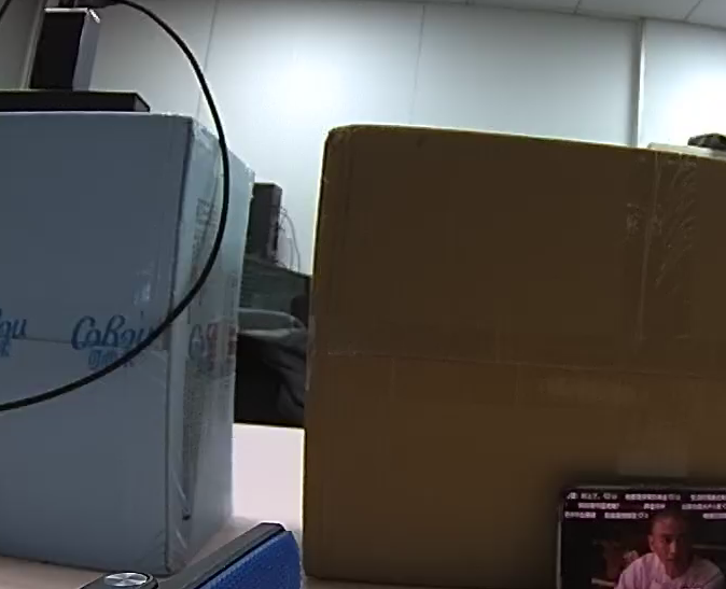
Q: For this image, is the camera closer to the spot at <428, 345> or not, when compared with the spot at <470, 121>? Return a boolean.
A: True
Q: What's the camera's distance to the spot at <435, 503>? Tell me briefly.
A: 481 millimetres.
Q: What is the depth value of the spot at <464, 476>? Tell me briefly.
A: That's 479 millimetres.
